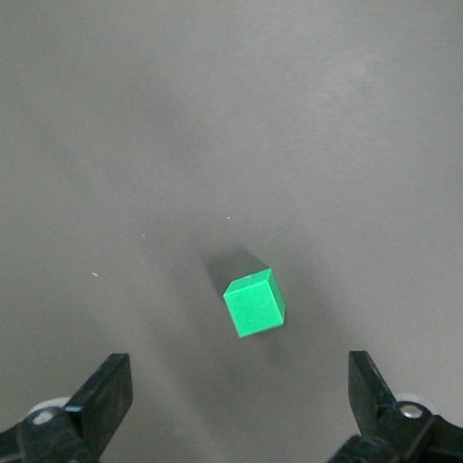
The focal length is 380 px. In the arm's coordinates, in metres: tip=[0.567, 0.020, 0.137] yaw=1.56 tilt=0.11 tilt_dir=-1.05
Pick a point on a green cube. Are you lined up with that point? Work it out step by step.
Green cube: pixel (254, 299)
Where the gripper would land: (263, 301)
Gap right in the image ≈ -0.007 m
Gap up in the image ≈ 0.001 m
Image right, in the arm's axes = (cos(yaw), sin(yaw)) = (cos(1.56), sin(1.56)) = (0.011, 1.000)
Image up, in the arm's axes = (-sin(yaw), cos(yaw)) = (-1.000, 0.011)
Move = gap right × image right + gap up × image up = -0.007 × (0.011, 1.000) + 0.001 × (-1.000, 0.011) = (-0.001, -0.007) m
New position = tip + move = (0.567, 0.020) + (-0.001, -0.007) = (0.566, 0.013) m
Length of the move = √((-0.001)² + (-0.007)²) = 0.007 m
Lined up (within 0.02 m)? 0.007 < 0.02, so yes
